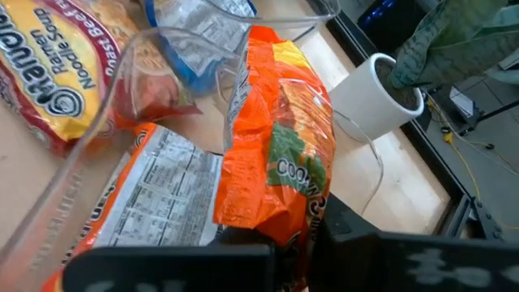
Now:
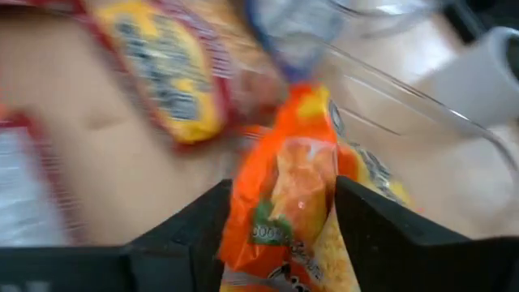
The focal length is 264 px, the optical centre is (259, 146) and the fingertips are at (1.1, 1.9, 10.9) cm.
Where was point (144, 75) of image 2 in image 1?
[20, 69]
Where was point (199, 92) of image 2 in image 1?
[82, 88]
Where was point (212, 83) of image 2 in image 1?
[99, 79]
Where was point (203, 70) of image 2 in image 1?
[90, 66]
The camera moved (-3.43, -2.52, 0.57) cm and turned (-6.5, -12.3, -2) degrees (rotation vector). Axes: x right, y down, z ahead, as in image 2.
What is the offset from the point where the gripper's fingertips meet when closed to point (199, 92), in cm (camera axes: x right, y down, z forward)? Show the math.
Same point in image 1: (82, 88)
Lens distortion: small
Corrected for the turn = (82, 88) rotated by (6.5, 12.3, 2) degrees = (153, 59)
Disparity in x = 153 - 199 = -46 px
Pixels from centre = 153 - 259 = -106 px
Depth = (focal length × move right - pixels from centre × move ahead) / disparity = (264 × (-3.43) - (-106) × 0.57) / (-46) = (-905.52 - (-60.42)) / (-46) = -845.1 / (-46) = 18.4 cm
Right of the camera = (x - centre x) × depth / focal length = (199 - 259) × 18.4 / 264 = -4.2 cm
Down from the camera = (y - centre y) × depth / focal length = (92 - 146) × 18.4 / 264 = -3.8 cm
From the fingertips = (right, down, depth) - fingertips = (-4.2, -3.8, 18.4) - (1.1, 1.9, 10.9) = (-5.3, -5.7, 7.5) cm
If I closed now, would that point be between the fingertips? no
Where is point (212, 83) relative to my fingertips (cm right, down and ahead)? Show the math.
Same point in image 1: (99, 79)
Lens distortion: small
Corrected for the turn = (99, 79) rotated by (6.5, 12.3, 2) degrees = (167, 50)
Disparity in x = 167 - 212 = -45 px
Pixels from centre = 167 - 259 = -92 px
Depth = (focal length × move right - pixels from centre × move ahead) / disparity = (264 × (-3.43) - (-92) × 0.57) / (-45) = (-905.52 - (-52.44)) / (-45) = -853.08 / (-45) = 19.0 cm
Right of the camera = (x - centre x) × depth / focal length = (212 - 259) × 19.0 / 264 = -3.4 cm
Down from the camera = (y - centre y) × depth / focal length = (83 - 146) × 19.0 / 264 = -4.5 cm
From the fingertips = (right, down, depth) - fingertips = (-3.4, -4.5, 19.0) - (1.1, 1.9, 10.9) = (-4.5, -6.4, 8.1) cm
If I closed now, would that point be between the fingertips? no
